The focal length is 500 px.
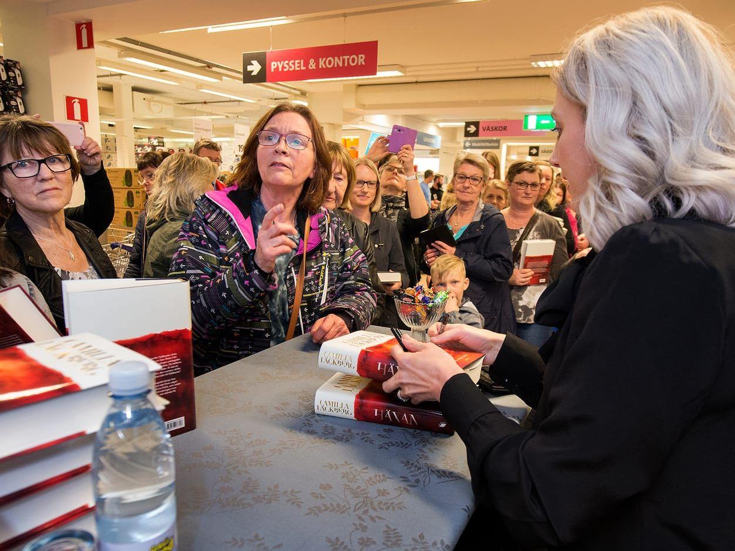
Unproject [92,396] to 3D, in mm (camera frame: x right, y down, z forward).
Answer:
(-295, 130, 538)

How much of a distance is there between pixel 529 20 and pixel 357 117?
8.13 m

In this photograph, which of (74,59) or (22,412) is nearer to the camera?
(22,412)

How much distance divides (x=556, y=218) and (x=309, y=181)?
251 cm

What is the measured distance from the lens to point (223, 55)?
1019cm

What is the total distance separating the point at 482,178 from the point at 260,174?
2.04m

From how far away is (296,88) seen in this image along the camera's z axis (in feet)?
45.6

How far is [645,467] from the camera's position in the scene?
75 centimetres

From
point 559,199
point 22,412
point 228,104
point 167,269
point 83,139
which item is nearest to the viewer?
point 22,412

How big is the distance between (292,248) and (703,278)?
975mm

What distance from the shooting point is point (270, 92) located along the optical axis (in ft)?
46.3

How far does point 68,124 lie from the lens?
2.10 meters

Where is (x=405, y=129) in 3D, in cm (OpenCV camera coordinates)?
(29, -112, 385)

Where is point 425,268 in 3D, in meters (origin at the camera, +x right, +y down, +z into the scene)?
(0.47, -0.06, 4.13)

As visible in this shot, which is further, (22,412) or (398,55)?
(398,55)

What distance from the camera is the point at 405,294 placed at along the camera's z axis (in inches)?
56.1

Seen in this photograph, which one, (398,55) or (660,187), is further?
(398,55)

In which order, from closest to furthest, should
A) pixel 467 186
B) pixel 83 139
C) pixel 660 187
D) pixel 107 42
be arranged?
pixel 660 187 → pixel 83 139 → pixel 467 186 → pixel 107 42

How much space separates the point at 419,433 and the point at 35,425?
2.43 ft

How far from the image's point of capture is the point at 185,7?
567 cm

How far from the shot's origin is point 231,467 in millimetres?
889

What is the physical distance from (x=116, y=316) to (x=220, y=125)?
2017 centimetres

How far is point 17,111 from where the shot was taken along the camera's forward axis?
6030 mm
